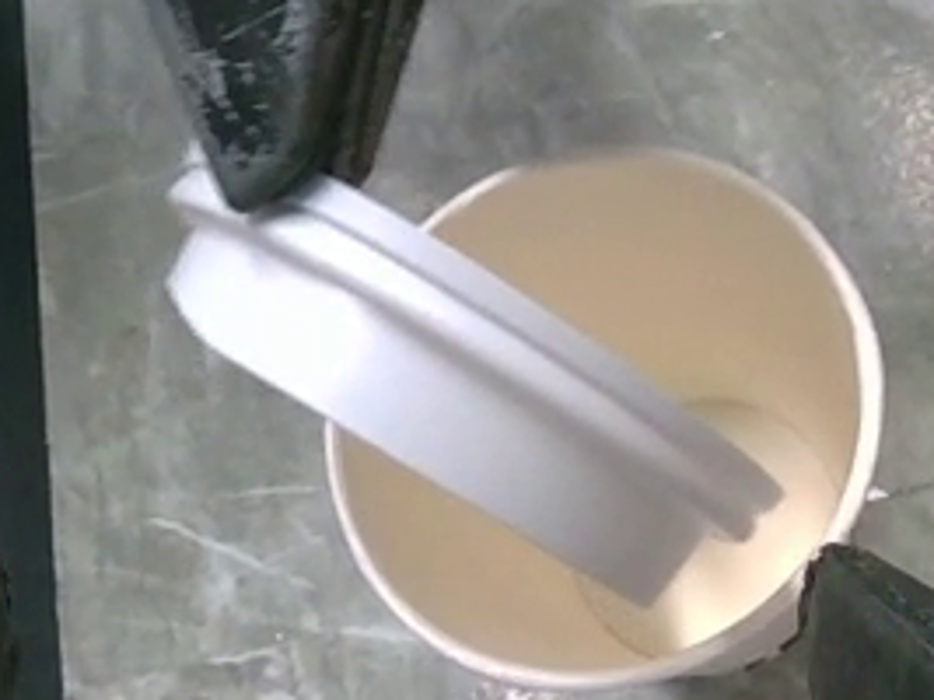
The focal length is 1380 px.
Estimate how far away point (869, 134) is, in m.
0.327
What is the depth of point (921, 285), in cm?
31.2
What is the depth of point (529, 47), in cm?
36.6
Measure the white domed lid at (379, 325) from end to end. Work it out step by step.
True span ≈ 7.4 cm
Opposite edges: (169, 193), (710, 534)
Apparent span = √((710 − 169)² + (534 − 193)²) = 640 px
